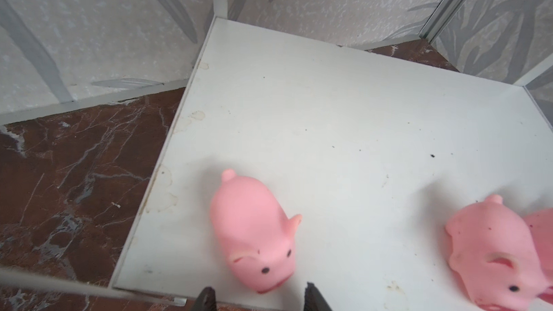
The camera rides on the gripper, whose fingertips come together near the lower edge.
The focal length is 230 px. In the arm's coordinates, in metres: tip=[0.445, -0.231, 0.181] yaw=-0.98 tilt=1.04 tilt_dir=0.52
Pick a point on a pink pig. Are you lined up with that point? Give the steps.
Pink pig: pixel (255, 231)
Spot straight below the gripper: (256, 302)
Offset right in the image ≈ -0.003 m
Offset up in the image ≈ 0.020 m
Image right, in the arm's axes = (cos(yaw), sin(yaw)) = (cos(-0.98), sin(-0.98)) = (0.557, -0.830)
Image up, in the arm's axes = (-sin(yaw), cos(yaw)) = (0.830, 0.557)
Move = offset right × image right + offset up × image up = -0.003 × (0.557, -0.830) + 0.020 × (0.830, 0.557) = (0.015, 0.014) m
New position = tip + move = (0.445, -0.231) + (0.015, 0.014) = (0.460, -0.217) m
Distance to move = √(0.015² + 0.014²) = 0.021 m
Lined up (within 0.02 m)? 0.021 ≥ 0.02, so no
